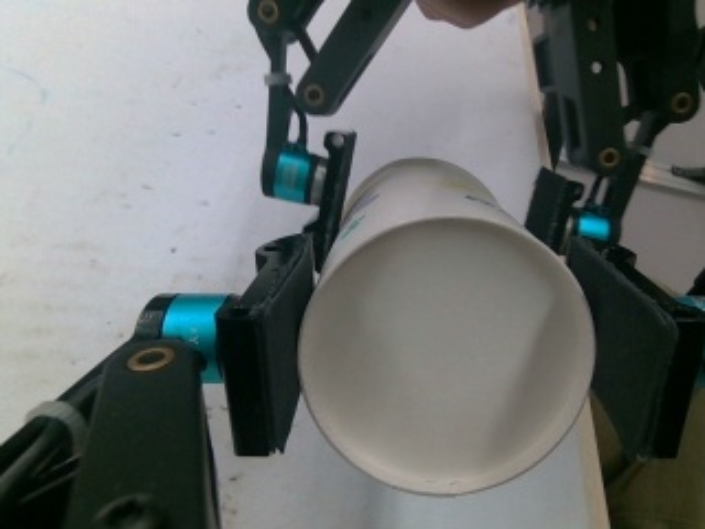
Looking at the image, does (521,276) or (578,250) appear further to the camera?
(578,250)

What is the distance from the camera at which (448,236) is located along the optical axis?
79 mm

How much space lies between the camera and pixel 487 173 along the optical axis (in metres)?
0.291

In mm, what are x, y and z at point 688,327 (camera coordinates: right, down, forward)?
(50, 9, 66)

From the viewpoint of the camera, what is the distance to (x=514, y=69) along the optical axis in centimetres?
35.8

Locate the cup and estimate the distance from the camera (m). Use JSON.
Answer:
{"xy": [448, 373], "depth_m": 0.084}

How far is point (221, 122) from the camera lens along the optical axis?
0.297 metres

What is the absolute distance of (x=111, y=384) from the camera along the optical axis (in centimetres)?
6.5

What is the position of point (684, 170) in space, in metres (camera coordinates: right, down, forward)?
(0.835, -0.236, 1.125)

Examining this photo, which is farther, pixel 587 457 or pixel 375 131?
pixel 375 131

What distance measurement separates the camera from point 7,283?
22.8cm

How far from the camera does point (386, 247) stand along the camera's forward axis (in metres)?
0.080

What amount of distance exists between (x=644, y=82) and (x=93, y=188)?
0.840ft

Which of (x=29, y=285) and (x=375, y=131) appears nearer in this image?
(x=29, y=285)

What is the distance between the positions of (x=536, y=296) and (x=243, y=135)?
0.812ft

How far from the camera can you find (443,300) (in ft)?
0.268

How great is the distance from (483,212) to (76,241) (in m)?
0.225

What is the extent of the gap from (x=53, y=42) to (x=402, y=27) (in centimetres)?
24.3
